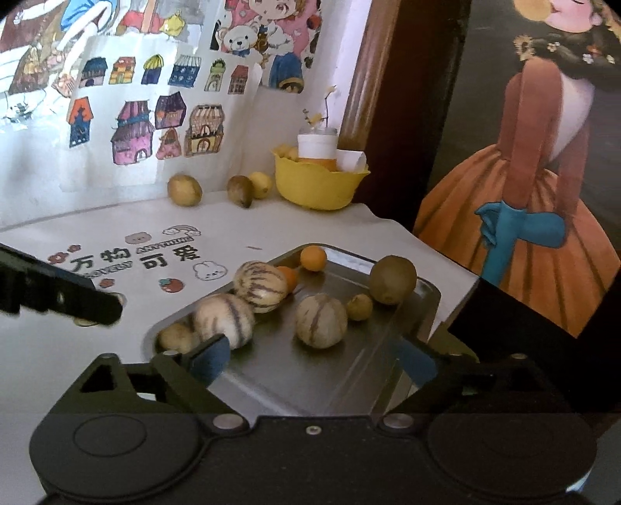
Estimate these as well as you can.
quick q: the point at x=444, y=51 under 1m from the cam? yes
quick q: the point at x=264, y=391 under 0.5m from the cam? yes
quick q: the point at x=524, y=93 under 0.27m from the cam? no
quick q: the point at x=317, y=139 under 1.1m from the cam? yes
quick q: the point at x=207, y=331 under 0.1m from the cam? no
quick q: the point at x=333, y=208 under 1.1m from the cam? yes
